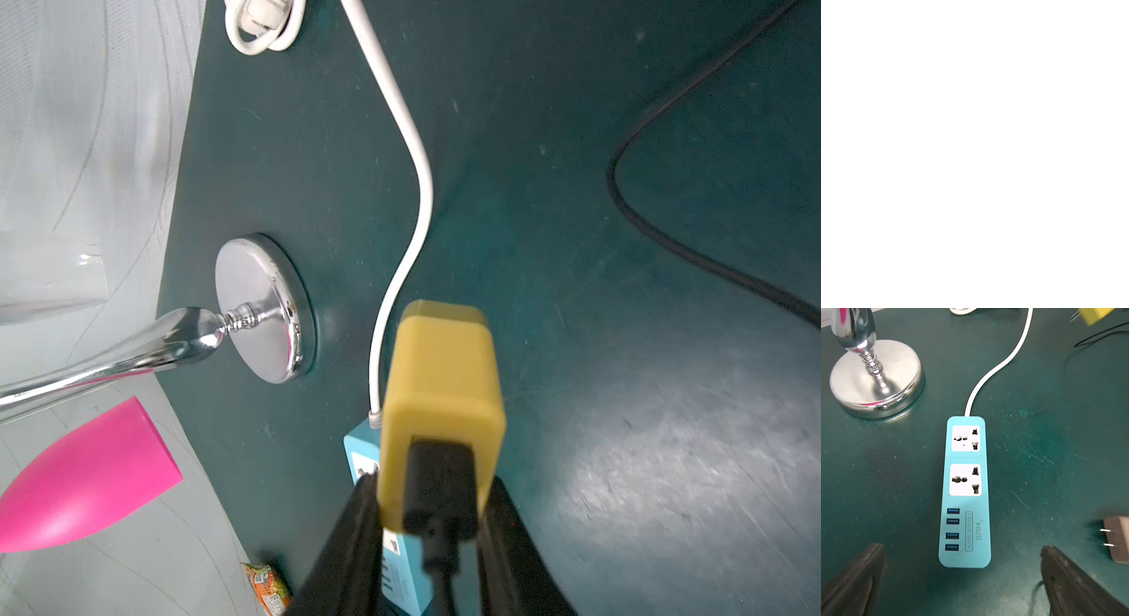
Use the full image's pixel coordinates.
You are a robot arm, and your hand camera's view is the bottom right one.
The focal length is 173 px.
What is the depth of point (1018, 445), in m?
0.233
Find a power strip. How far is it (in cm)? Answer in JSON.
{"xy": [966, 492], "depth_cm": 17.9}
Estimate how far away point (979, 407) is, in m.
0.260
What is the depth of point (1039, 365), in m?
0.295
